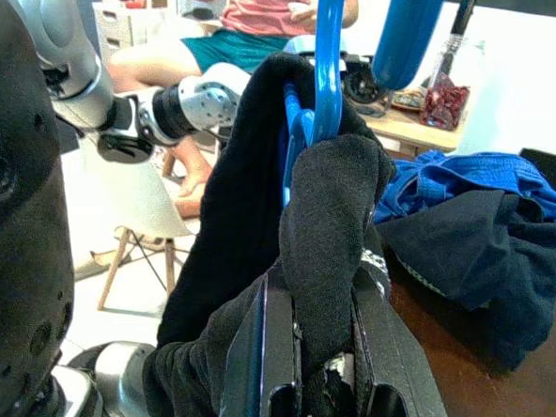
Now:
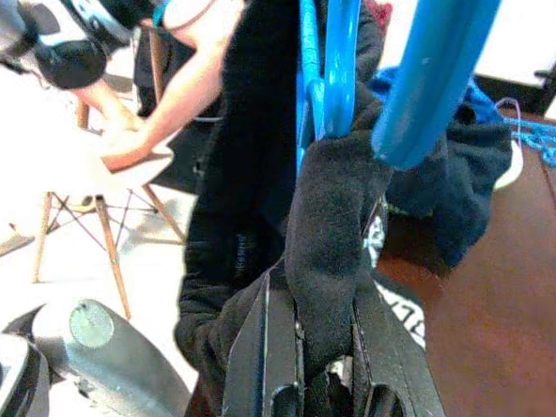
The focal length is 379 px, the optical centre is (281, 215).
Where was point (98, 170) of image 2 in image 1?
[171, 214]
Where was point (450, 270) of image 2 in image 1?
[505, 373]
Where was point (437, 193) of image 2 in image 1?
[493, 291]
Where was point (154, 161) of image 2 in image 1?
hidden
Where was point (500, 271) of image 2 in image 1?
out of view
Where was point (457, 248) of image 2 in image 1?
[515, 351]
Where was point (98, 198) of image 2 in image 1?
[168, 241]
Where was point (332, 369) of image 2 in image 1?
moved
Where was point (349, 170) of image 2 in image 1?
moved
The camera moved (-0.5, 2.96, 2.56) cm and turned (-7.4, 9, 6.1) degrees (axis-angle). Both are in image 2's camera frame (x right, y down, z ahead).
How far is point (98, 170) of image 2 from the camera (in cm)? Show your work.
Same point in image 1: (171, 214)
Lens distortion: small
Without the rotation = (171, 214) rotated by (7.4, -9, -6.1) degrees = (100, 179)
Shift in y = 179 - 170 = 9 px, too small to triangulate
Depth ≈ 91.7 cm
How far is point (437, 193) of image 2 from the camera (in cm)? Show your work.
Same point in image 1: (493, 291)
Lens distortion: small
Without the rotation = (493, 291) rotated by (7.4, -9, -6.1) degrees = (422, 220)
Shift in y = 220 - 193 = 27 px
Pixels from centre = 220 - 215 = 5 px
Depth = (focal length * move down - pixels from centre * move ahead) / shift = (379 * 2.96 - 5 * 2.56) / 27 = (1121.84 - 12.8) / 27 = 1109.04 / 27 = 41.1 cm
